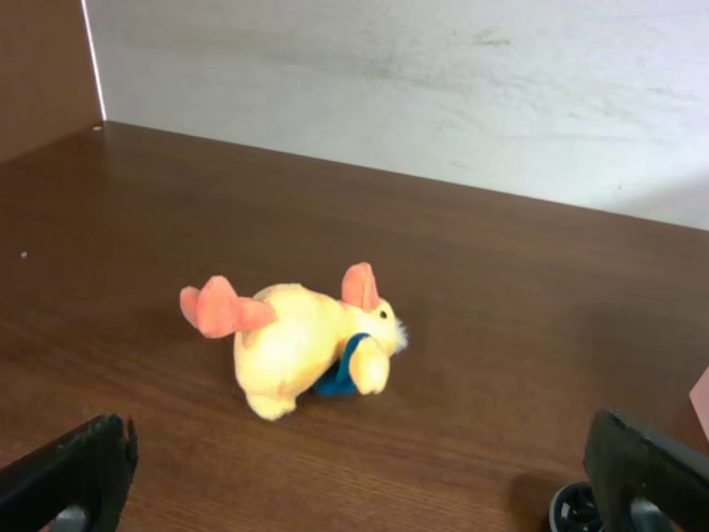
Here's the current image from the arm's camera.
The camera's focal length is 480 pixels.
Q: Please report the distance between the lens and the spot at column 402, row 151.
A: 618 millimetres.
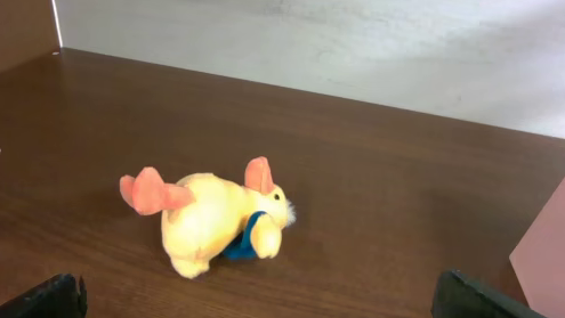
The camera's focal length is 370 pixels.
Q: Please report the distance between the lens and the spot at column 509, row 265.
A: 341 millimetres.
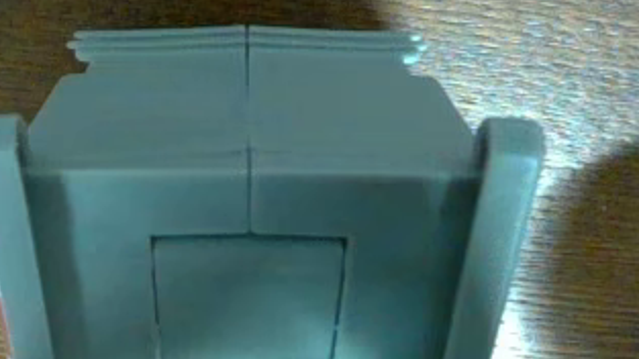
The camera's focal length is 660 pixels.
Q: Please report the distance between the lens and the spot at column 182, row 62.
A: 84 millimetres.
